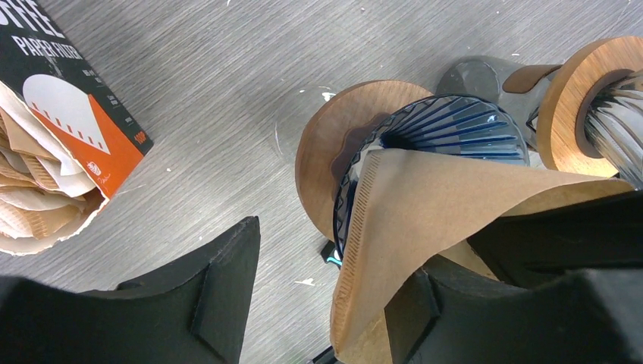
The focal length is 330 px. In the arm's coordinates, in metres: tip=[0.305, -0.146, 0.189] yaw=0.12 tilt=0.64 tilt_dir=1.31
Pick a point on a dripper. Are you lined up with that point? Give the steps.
Dripper: pixel (448, 125)
Spot straight below the gripper: (315, 222)
Offset right in the image: about 0.054 m
Offset up in the image: about 0.044 m
Image right, in the arm's axes = (cos(yaw), sin(yaw)) = (cos(0.12), sin(0.12)) = (0.993, 0.120)
Image up, in the arm's axes = (-sin(yaw), cos(yaw)) = (-0.120, 0.993)
Move = offset right * image right + offset up * image up = 0.054 * (0.993, 0.120) + 0.044 * (-0.120, 0.993) = (0.048, 0.050) m
Target = tip + move = (0.305, -0.146) + (0.048, 0.050) = (0.353, -0.096) m
Length of the move = sqrt(0.048^2 + 0.050^2) = 0.069 m
Lined up (within 0.02 m)? 0.069 >= 0.02, so no
